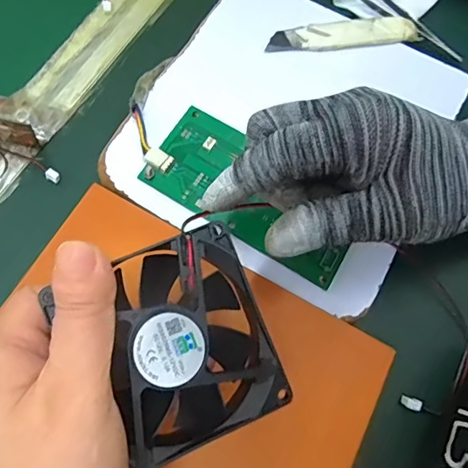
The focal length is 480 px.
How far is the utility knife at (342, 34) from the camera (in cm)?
35.7
